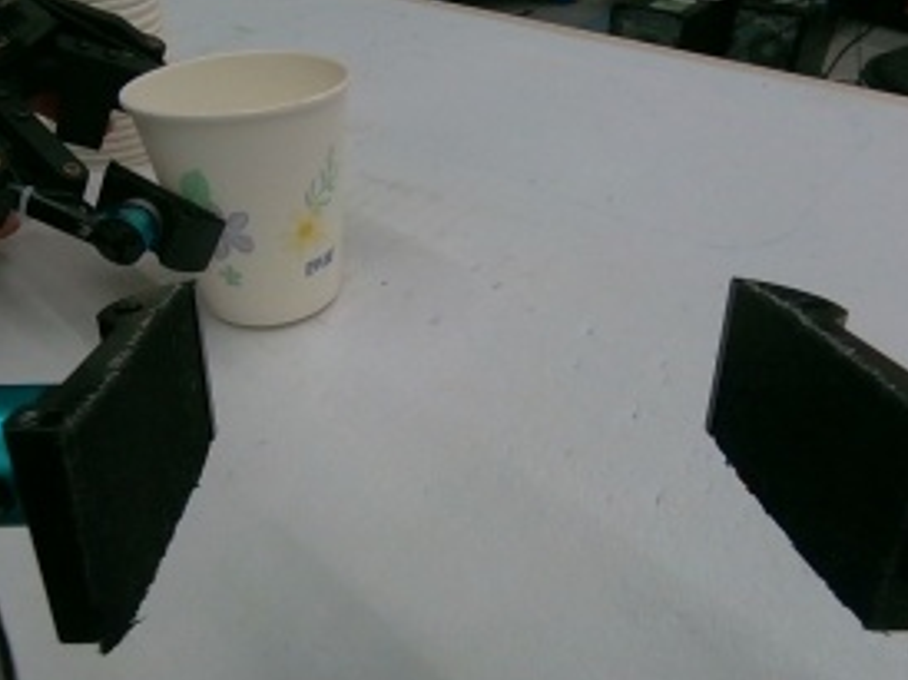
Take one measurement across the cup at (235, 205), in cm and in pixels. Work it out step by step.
Real size ≈ 9.7 cm
Edges: (235, 54), (235, 323)
Size in pixels = 323 − 54 = 269 px
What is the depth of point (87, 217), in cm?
21.8
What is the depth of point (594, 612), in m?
0.18
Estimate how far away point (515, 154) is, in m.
0.36
